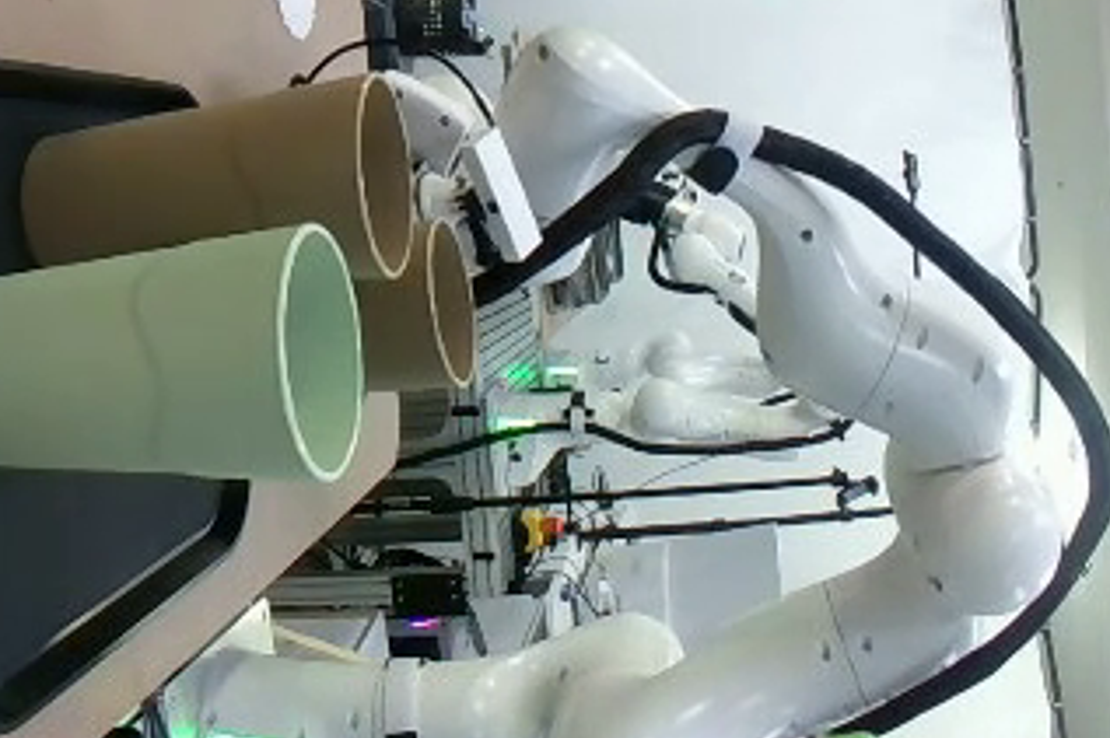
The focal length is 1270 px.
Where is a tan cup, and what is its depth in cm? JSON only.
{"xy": [292, 155], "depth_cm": 49.4}
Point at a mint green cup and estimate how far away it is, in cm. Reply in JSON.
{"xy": [208, 355], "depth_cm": 38.5}
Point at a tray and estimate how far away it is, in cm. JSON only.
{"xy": [22, 571], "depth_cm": 51.0}
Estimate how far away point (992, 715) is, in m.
3.371
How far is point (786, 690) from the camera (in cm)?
90.5
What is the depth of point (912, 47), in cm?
336.1
